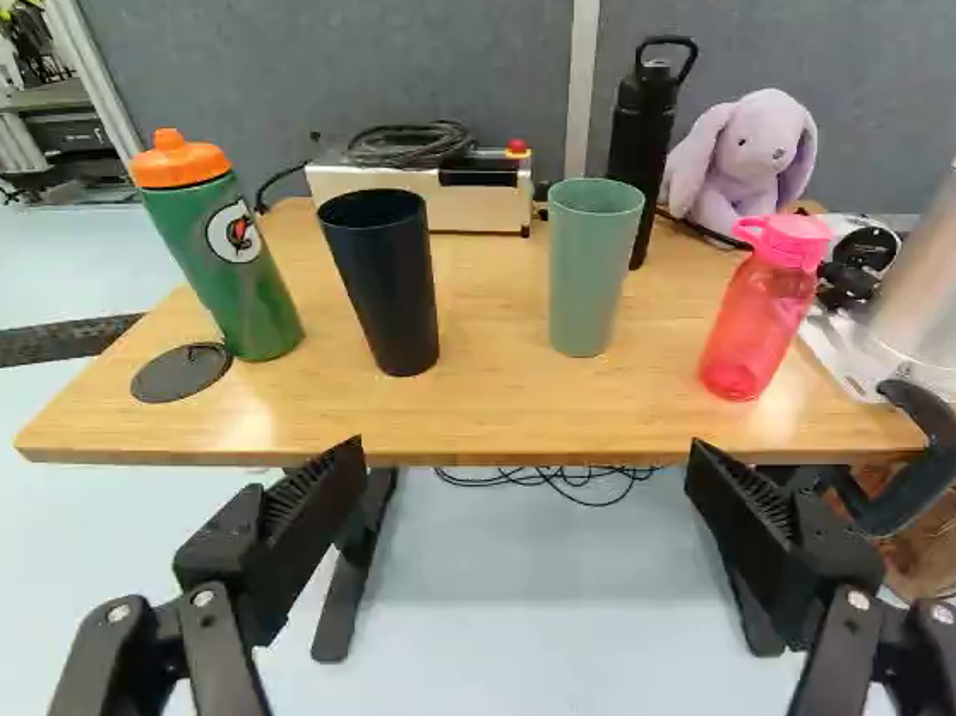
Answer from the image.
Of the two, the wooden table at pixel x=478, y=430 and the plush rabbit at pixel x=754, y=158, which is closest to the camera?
The wooden table, it seems.
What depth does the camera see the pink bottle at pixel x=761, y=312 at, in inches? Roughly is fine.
Roughly 14 inches from the viewpoint.
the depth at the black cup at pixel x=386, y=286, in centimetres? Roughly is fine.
36 centimetres, roughly.
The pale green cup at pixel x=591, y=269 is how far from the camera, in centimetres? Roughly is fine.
It's 38 centimetres away.
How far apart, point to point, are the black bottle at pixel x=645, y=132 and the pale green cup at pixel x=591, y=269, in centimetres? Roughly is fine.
I'd say 23 centimetres.
